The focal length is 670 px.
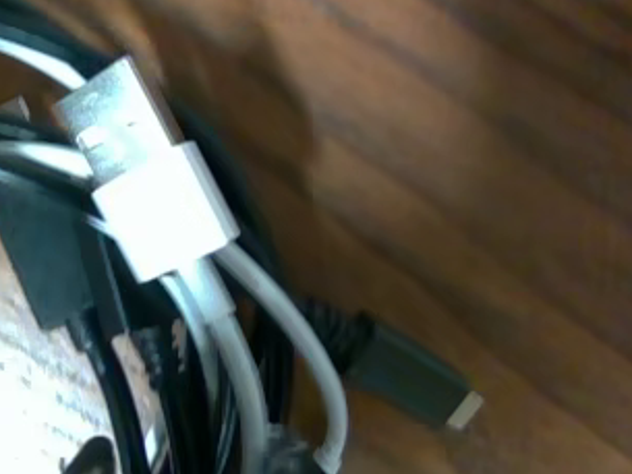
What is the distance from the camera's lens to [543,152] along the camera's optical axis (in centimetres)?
13.0

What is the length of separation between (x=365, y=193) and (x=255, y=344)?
35 millimetres

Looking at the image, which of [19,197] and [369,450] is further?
[369,450]

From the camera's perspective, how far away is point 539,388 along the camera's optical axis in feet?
0.42

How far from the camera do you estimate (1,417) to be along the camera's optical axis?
0.372 feet

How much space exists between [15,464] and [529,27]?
0.398 ft

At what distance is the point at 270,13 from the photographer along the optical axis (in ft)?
0.40

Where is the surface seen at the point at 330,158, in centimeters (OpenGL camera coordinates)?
(0.2, 1.4, -12.4)

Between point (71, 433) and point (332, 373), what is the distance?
0.05 metres

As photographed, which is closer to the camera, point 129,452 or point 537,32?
point 129,452

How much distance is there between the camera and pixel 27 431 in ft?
0.37

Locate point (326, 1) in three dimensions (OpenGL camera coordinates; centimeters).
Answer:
(0.1, 4.2, -12.4)

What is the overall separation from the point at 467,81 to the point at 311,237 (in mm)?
39

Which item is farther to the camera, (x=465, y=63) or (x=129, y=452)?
(x=465, y=63)

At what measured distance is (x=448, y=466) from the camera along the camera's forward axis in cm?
12.6

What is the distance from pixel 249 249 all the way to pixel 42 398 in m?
0.05

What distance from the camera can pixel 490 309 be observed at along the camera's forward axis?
5.04 inches

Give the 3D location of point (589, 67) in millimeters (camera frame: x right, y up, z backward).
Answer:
(47, 30, -131)

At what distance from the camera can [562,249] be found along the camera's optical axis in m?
0.13

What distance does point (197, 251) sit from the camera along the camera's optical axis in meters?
0.08

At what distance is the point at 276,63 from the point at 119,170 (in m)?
0.05
